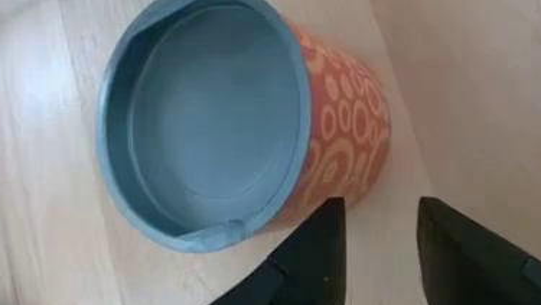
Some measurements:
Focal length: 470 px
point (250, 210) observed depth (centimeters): 10.6
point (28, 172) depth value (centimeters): 23.4
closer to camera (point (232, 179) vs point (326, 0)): point (232, 179)
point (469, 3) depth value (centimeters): 13.0
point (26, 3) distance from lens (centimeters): 24.1
